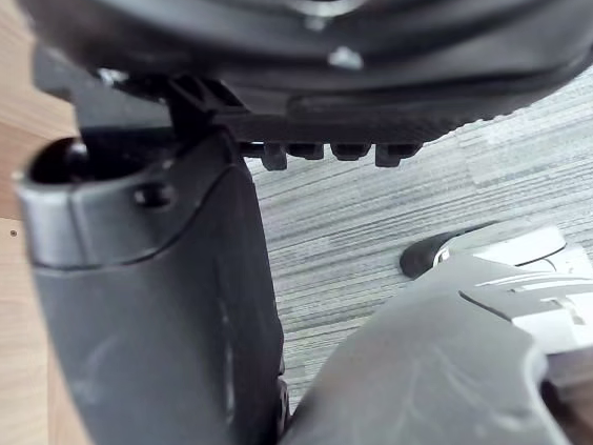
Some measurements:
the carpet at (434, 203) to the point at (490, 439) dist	577 millimetres
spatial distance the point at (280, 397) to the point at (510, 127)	635 millimetres
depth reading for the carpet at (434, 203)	569 millimetres
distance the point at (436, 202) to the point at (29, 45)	612 millimetres
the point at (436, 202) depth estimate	568 millimetres
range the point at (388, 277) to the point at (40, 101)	588 millimetres
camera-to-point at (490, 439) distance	42 millimetres
